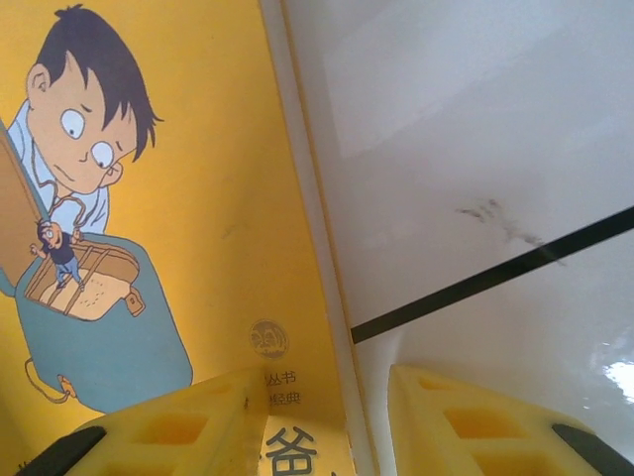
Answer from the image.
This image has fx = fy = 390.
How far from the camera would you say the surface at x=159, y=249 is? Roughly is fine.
Maybe 0.10m.
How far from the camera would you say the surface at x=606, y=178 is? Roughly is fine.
Maybe 0.07m.
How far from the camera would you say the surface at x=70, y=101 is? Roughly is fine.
Maybe 0.10m.
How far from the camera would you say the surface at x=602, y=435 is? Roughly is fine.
Maybe 0.08m.
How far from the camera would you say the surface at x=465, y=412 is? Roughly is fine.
Maybe 0.07m.
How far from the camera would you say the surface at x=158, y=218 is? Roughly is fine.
Maybe 0.09m.
